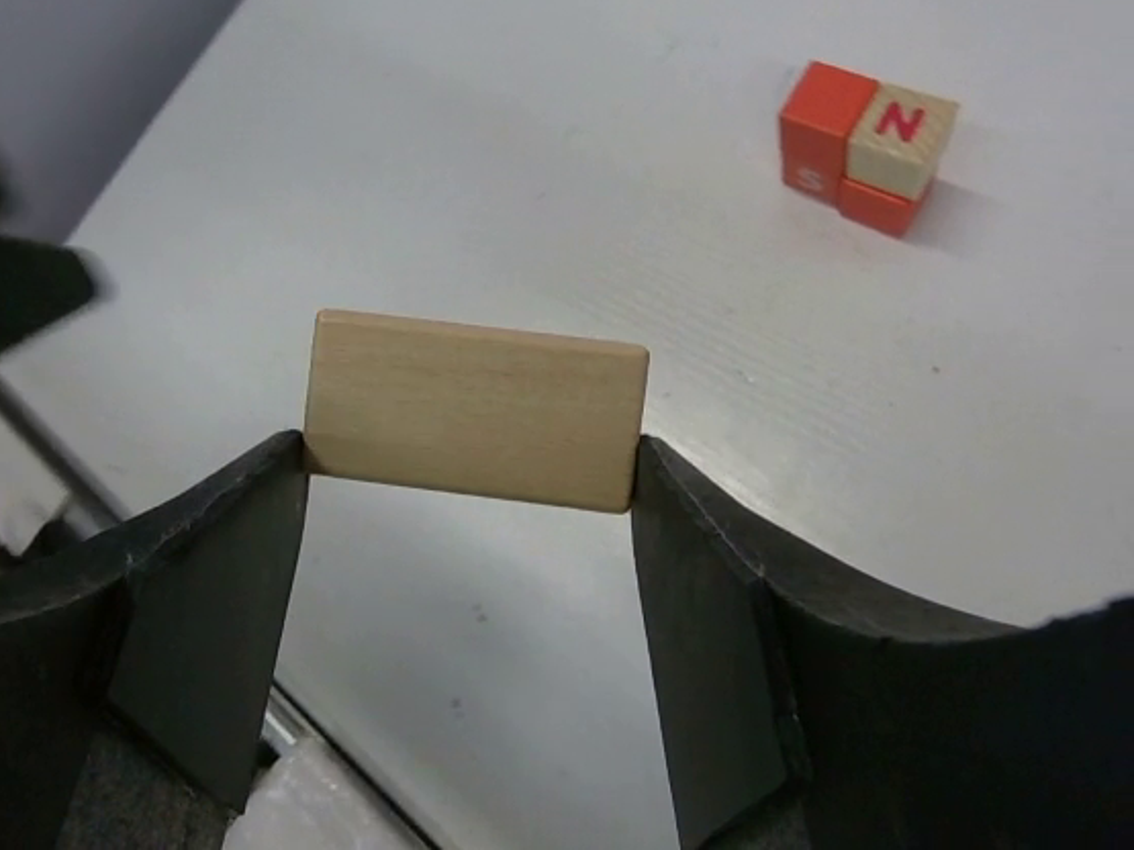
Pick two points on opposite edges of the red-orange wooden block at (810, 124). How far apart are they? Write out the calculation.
Physical size ≈ 2.8 cm
Edges: (782, 114), (847, 138)
Size in pixels = sqrt((847 - 782)^2 + (138 - 114)^2) = 69 px
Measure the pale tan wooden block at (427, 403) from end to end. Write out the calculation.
Physical size ≈ 5.8 cm
Edges: (309, 388), (637, 430)
Size in pixels = sqrt((637 - 309)^2 + (430 - 388)^2) = 331 px
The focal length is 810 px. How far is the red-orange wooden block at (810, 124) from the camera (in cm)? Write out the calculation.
Distance = focal length * physical size / size in pixels = 810 * 2.8 / 69 = 32.9 cm
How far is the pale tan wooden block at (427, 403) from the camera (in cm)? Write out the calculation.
Distance = focal length * physical size / size in pixels = 810 * 5.8 / 331 = 14.2 cm
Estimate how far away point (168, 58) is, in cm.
60.2
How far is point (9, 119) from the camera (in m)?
0.54
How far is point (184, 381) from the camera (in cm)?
46.9
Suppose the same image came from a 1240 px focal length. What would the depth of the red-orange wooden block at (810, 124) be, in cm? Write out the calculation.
Distance = focal length * physical size / size in pixels = 1240 * 2.8 / 69 = 50.3 cm
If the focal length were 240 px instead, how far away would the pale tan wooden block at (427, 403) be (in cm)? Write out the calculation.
Distance = focal length * physical size / size in pixels = 240 * 5.8 / 331 = 4.2 cm
